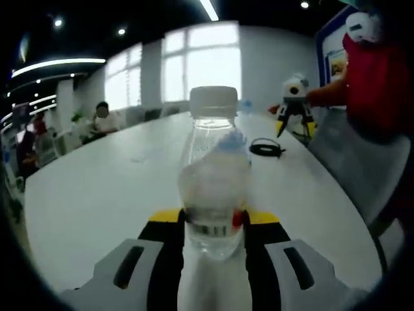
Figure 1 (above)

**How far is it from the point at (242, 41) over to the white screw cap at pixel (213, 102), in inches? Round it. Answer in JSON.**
{"result_in": 113}

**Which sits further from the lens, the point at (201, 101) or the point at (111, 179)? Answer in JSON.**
{"result": "point at (111, 179)"}

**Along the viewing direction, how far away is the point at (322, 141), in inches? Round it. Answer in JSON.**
{"result_in": 15}

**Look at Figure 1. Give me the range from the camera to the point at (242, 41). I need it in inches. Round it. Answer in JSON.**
{"result_in": 77}

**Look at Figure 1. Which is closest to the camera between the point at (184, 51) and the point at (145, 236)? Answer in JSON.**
{"result": "point at (145, 236)"}

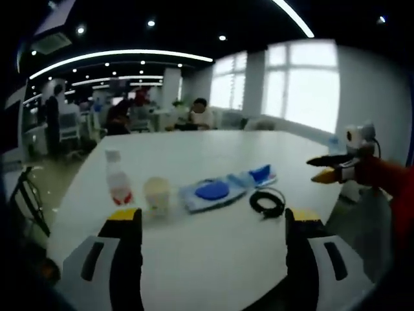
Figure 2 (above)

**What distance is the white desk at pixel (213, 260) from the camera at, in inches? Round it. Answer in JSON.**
{"result_in": 8}

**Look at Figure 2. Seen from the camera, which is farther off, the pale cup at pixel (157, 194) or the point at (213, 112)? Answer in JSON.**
{"result": "point at (213, 112)"}

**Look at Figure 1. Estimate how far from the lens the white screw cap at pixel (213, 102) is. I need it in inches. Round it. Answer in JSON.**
{"result_in": 3}

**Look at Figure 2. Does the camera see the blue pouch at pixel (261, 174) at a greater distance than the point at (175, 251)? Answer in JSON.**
{"result": true}

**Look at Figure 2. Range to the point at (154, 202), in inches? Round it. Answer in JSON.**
{"result_in": 10}

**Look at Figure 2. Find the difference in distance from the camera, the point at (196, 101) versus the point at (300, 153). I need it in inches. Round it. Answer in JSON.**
{"result_in": 63}

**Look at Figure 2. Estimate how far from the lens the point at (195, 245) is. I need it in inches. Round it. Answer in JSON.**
{"result_in": 9}

